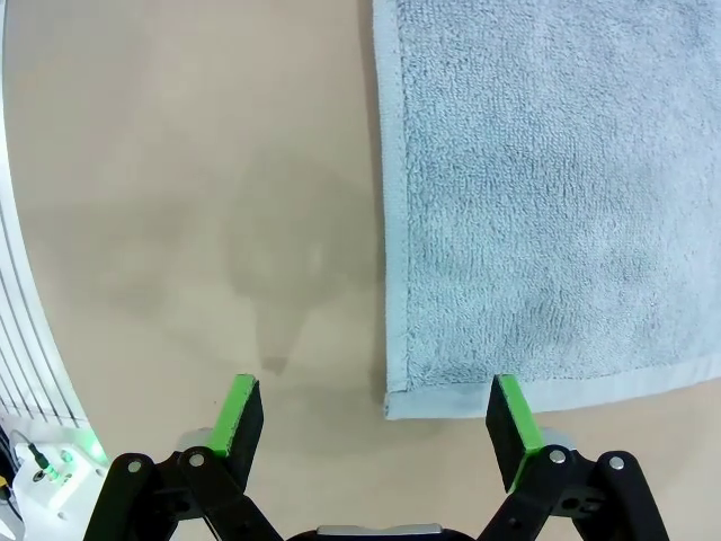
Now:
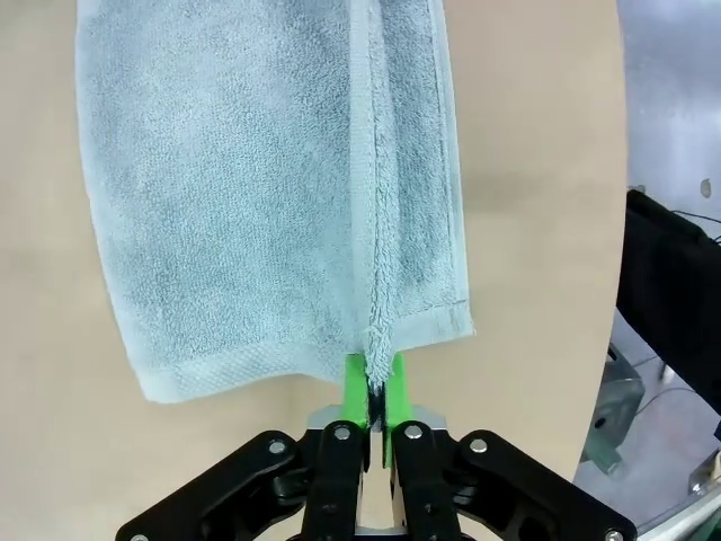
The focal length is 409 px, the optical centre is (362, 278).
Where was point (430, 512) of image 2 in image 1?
on the gripper
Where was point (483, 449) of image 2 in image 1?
on the gripper
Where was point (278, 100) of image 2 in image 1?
out of view
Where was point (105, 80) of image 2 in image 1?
out of view
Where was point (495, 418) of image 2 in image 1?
out of view
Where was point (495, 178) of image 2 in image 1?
out of view
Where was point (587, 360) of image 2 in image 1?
out of view
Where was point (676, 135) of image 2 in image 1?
out of view
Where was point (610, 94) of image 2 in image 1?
out of view
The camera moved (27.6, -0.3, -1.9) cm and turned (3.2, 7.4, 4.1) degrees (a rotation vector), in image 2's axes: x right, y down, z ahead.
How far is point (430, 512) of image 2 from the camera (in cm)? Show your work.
Same point in image 1: it moves with the camera, so can't triangulate
Depth by eye ≈ 7.7 cm
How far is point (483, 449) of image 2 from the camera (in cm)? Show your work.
Same point in image 1: it moves with the camera, so can't triangulate
Depth by eye ≈ 9.5 cm
